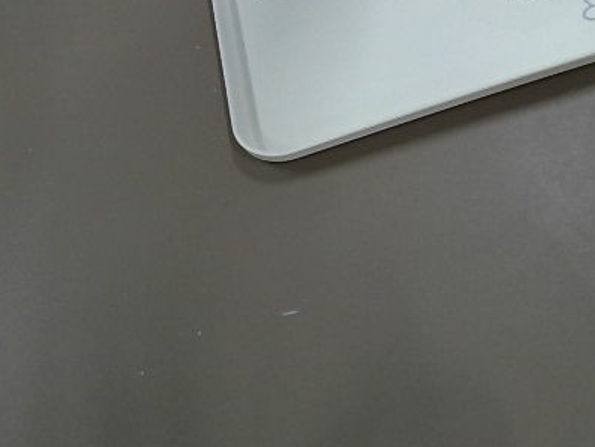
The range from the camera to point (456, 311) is 0.346 meters.
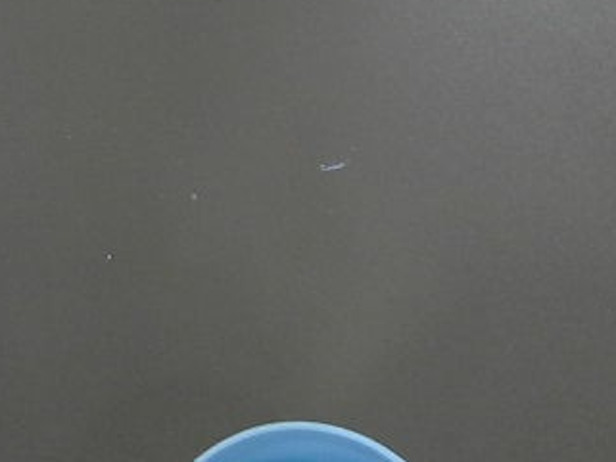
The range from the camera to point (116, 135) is 0.337 meters.
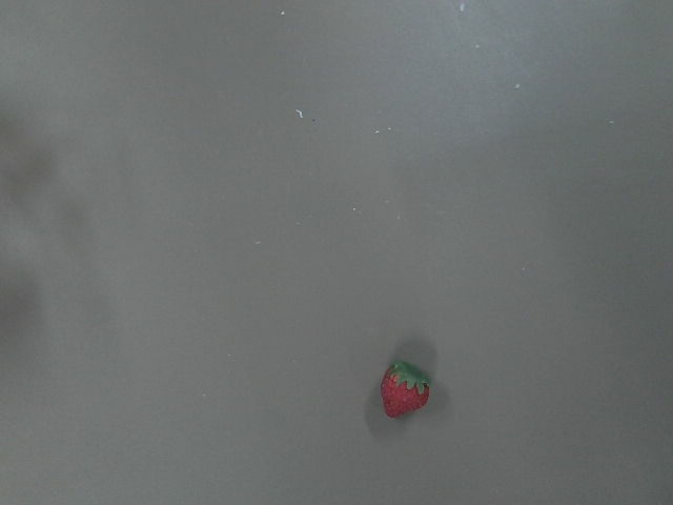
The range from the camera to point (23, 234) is 0.336 meters.
